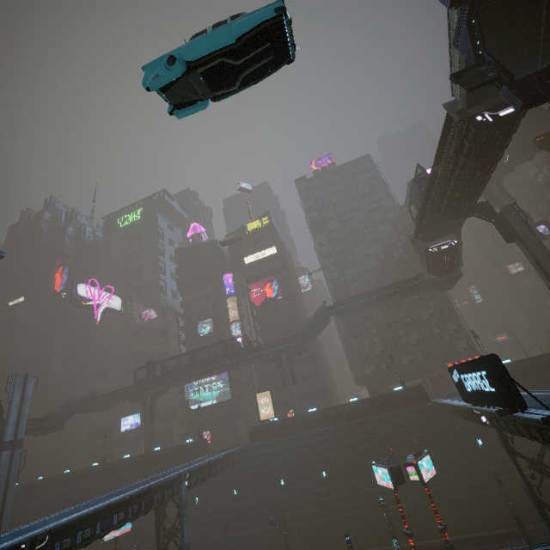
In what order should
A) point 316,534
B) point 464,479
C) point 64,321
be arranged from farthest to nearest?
point 64,321, point 316,534, point 464,479

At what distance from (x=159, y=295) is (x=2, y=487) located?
4446cm

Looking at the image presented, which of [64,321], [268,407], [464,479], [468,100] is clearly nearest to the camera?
[468,100]

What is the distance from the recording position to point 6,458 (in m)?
32.7

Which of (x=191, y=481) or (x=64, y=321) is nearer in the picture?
(x=191, y=481)

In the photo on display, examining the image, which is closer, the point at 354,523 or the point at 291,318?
the point at 354,523

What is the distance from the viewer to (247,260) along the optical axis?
61.2 metres

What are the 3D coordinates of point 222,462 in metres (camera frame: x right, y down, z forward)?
(-6.54, 23.24, 34.03)

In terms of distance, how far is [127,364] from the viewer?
219 ft

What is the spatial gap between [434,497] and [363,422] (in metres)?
9.55

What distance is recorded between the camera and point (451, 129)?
1969cm

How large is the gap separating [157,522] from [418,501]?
2690 cm

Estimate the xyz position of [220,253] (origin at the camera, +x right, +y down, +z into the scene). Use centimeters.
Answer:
(-1300, -501, 6550)

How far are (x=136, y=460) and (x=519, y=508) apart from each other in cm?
4832

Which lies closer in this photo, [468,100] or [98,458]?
[468,100]

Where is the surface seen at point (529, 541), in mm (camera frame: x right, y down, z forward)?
(21528, 22545, 23234)

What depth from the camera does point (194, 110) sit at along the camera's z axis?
9.02 meters

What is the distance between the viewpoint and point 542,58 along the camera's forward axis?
16.5 m

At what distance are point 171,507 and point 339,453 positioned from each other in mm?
24587

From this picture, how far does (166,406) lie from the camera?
59.4 metres

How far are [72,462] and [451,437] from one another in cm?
7886

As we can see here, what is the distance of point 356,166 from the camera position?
63531 mm

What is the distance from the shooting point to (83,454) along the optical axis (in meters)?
66.8
